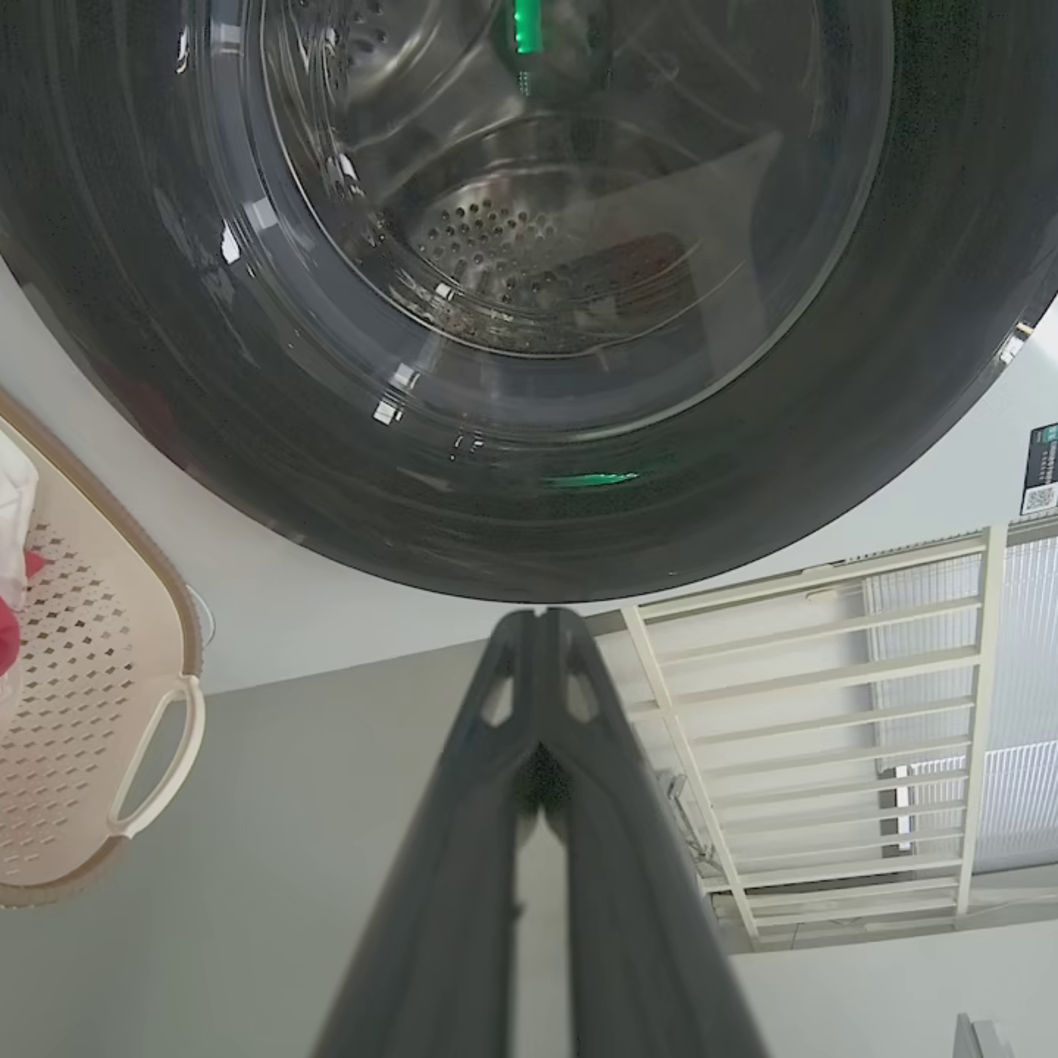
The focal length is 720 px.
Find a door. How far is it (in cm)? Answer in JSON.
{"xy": [84, 294], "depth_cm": 34.8}
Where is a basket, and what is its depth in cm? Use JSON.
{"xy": [97, 661], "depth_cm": 52.1}
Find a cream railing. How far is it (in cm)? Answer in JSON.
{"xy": [819, 720], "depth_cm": 213.8}
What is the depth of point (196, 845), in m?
0.662
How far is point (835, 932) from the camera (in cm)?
302.0
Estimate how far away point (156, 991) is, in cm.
58.3
